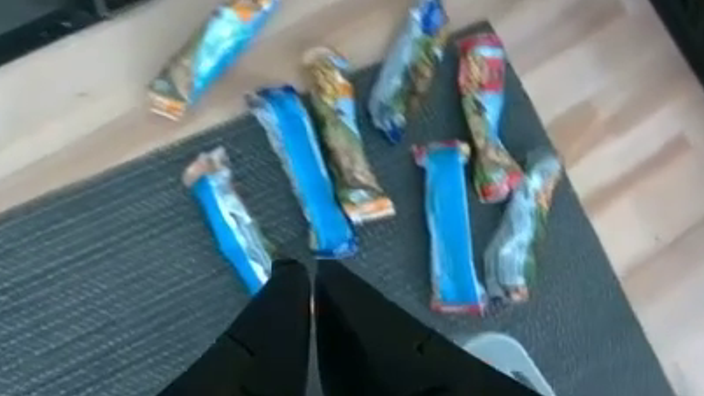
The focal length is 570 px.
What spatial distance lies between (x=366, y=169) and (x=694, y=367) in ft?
1.08

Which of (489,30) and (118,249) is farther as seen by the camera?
(489,30)

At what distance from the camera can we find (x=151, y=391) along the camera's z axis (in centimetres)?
36.3

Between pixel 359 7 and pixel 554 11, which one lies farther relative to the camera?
pixel 554 11

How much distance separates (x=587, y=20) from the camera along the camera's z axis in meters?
0.53

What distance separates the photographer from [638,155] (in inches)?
20.76

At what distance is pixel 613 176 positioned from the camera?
51.5 centimetres

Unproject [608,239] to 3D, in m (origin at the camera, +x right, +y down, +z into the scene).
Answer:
(0.208, 0.034, 0.503)

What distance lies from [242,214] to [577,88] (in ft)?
1.03

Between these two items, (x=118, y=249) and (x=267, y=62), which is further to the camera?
(x=267, y=62)

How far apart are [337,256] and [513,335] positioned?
0.15 metres

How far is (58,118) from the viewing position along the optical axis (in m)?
0.37

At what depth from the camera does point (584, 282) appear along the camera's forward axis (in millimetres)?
489

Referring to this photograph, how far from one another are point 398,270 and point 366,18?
0.20 meters

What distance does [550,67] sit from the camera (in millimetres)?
511

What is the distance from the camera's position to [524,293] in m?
0.44

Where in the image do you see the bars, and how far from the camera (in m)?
(298, 188), 0.396 m

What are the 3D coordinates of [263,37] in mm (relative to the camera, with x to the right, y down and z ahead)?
(-67, -121, 427)
